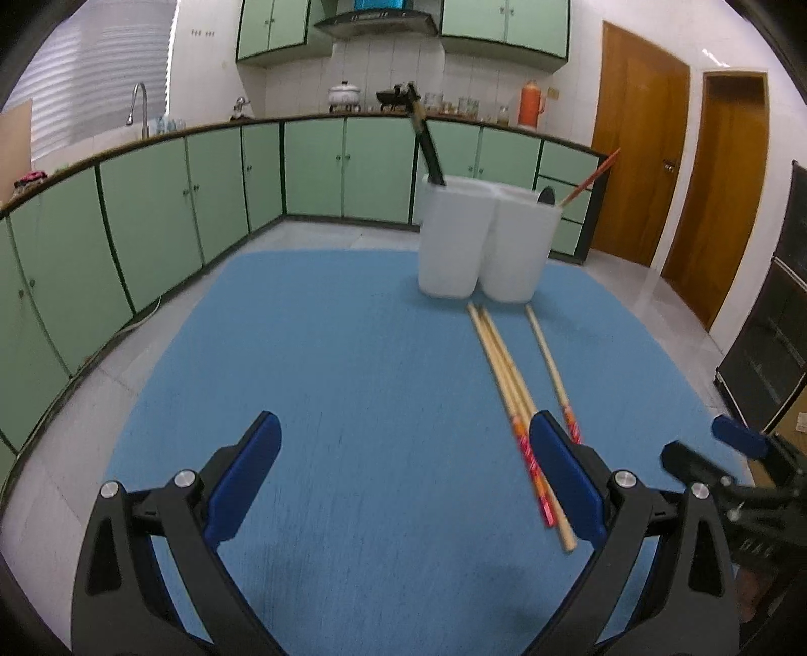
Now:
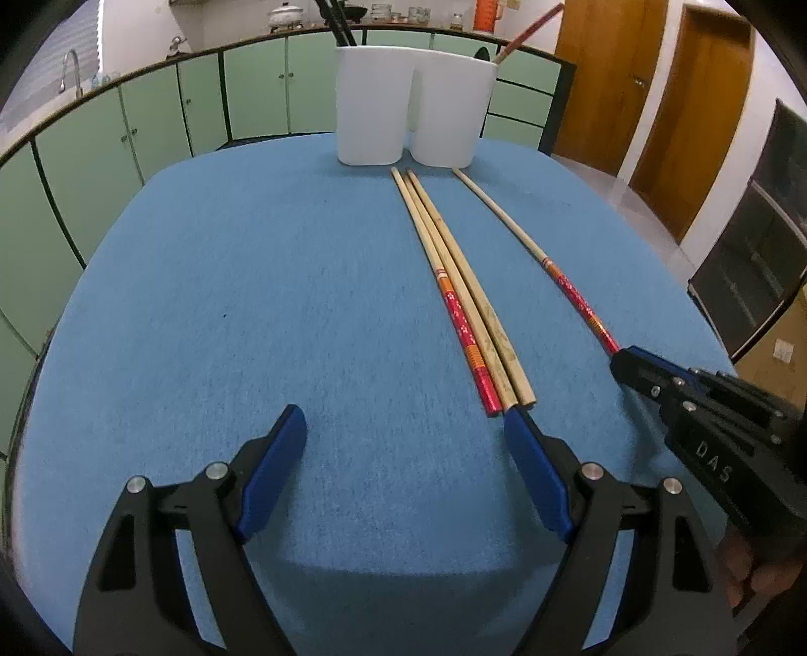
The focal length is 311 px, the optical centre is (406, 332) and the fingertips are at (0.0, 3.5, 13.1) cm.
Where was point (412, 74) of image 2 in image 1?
[492, 219]
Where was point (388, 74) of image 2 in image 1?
[470, 217]
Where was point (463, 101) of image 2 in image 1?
[530, 245]
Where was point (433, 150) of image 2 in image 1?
[502, 288]
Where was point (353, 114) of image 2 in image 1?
[441, 252]
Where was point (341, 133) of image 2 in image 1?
[427, 267]
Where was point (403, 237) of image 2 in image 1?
[480, 380]
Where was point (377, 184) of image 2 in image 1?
[455, 321]
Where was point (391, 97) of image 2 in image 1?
[470, 238]
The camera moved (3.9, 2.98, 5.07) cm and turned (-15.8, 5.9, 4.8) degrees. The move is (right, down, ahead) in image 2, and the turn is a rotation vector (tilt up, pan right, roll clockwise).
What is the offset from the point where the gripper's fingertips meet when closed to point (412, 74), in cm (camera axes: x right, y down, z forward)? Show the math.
Match in image 1: (492, 219)
Lens distortion: too large to triangulate
Depth by eye ≈ 19.9 cm
Right of the camera ≈ 0.5 cm
Down from the camera ≈ -22.1 cm
Offset = (right, down, depth) - fingertips = (0.5, -22.1, 19.9) - (0.0, 3.5, 13.1) = (0.5, -25.6, 6.8) cm
Would the fingertips close on that exact spot? no
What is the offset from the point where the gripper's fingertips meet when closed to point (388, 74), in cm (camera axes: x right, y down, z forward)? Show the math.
Match in image 1: (470, 217)
Lens distortion: too large to triangulate
Depth by eye ≈ 19.4 cm
Right of the camera ≈ -1.5 cm
Down from the camera ≈ -21.6 cm
Offset = (right, down, depth) - fingertips = (-1.5, -21.6, 19.4) - (0.0, 3.5, 13.1) = (-1.5, -25.1, 6.3) cm
Would the fingertips close on that exact spot? no
